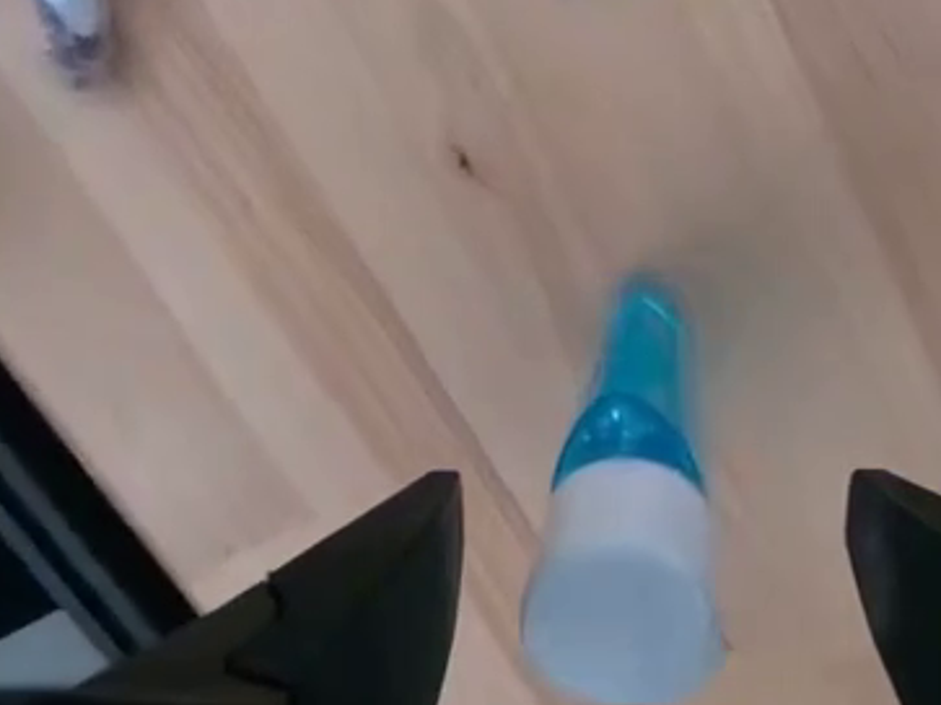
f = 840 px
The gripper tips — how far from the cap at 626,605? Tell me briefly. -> The cap at 626,605 lies roughly 2.0 cm from the fingertips.
